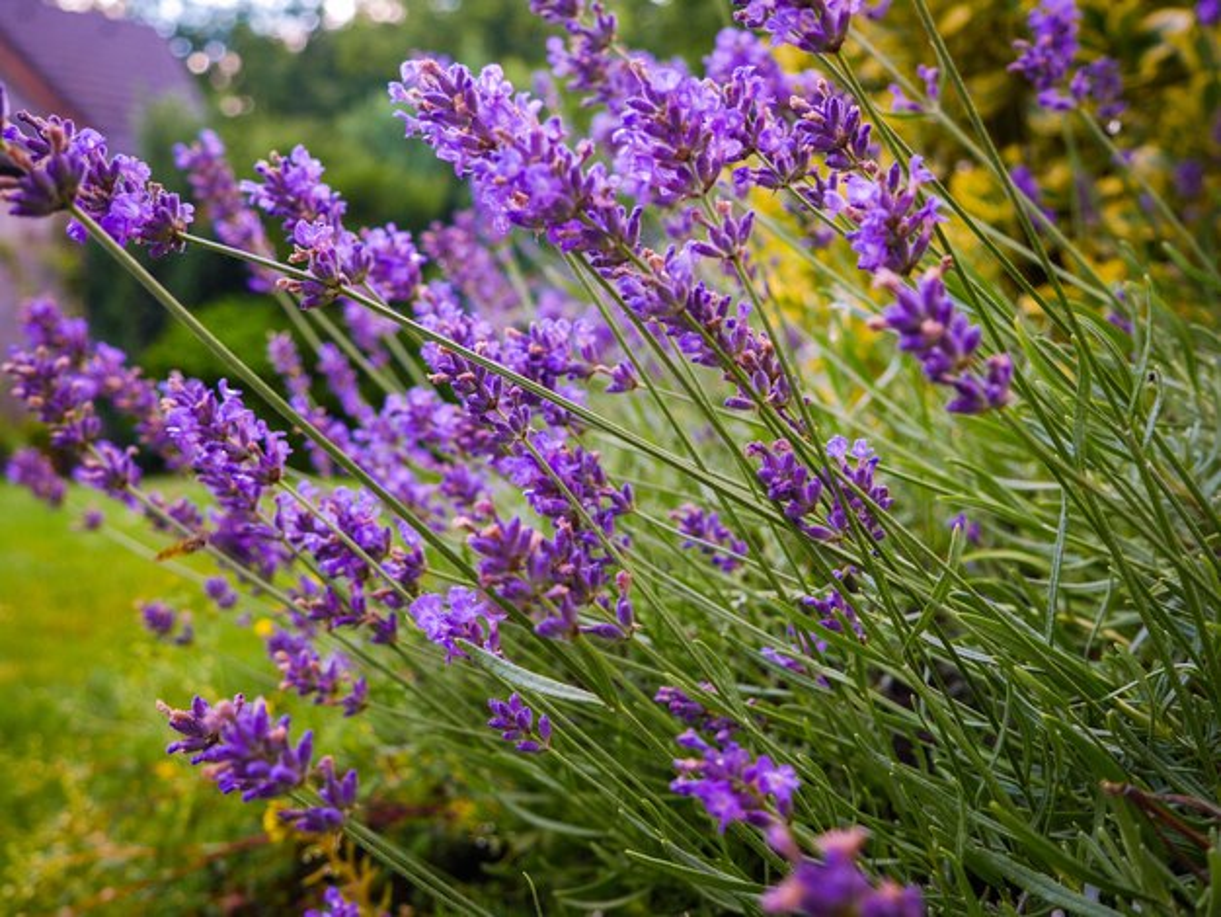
| the clump of lavender near (260, 757) width (real) (millimeters) | 19 |
| the purple flower near (225, 201) len (millimeters) | 56 |
| true length of the clump of lavender near (260, 757) (millimeters) | 44 |
| distance between the clump of lavender near (260, 757) and the purple flower near (225, 201) (millimeters) | 284 |
